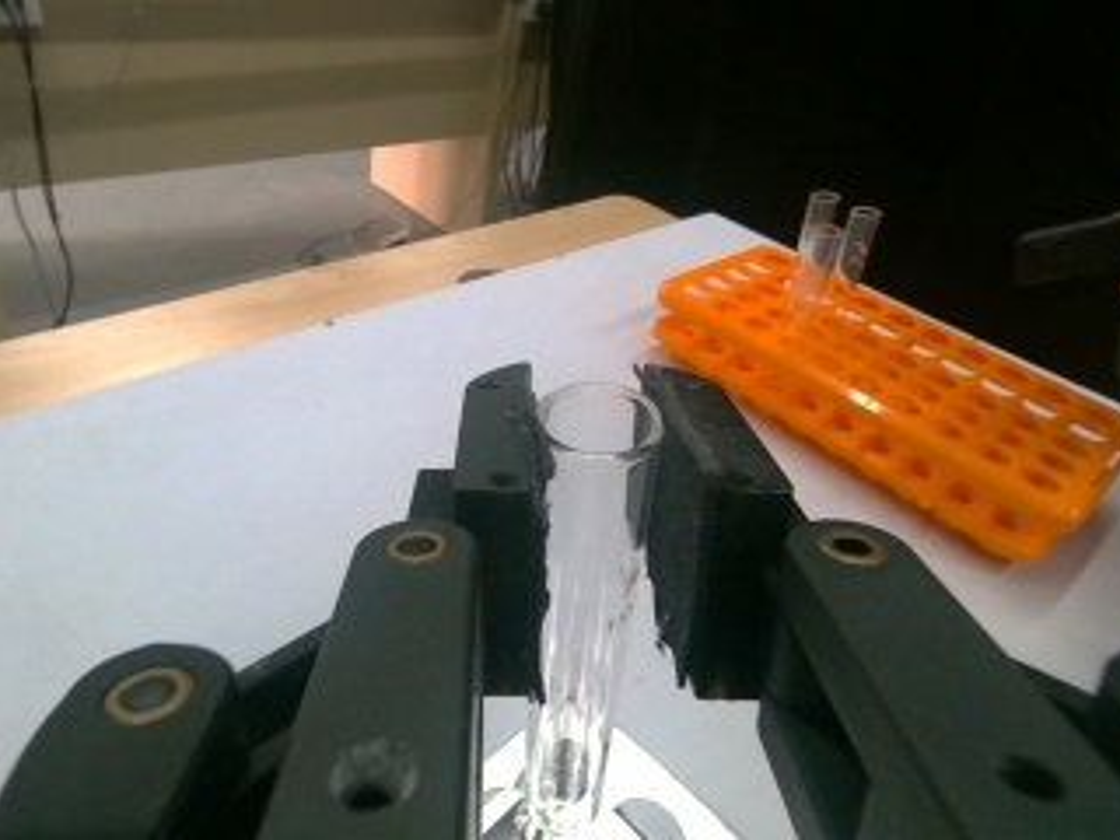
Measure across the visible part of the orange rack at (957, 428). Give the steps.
Real size: about 24.1 cm
Opposite edges: (662, 285), (1098, 503)
Size in pixels = sqrt((1098 - 662)^2 + (503 - 285)^2) = 487 px
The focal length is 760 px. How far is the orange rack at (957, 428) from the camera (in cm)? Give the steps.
Distance from the camera = focal length * real size / size in pixels = 760 * 24.1 / 487 = 37.6 cm
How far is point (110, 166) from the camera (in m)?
1.421
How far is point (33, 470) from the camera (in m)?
0.339
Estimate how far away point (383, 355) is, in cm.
44.9
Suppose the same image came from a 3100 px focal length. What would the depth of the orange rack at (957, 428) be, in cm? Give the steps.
Distance from the camera = focal length * real size / size in pixels = 3100 * 24.1 / 487 = 153.4 cm
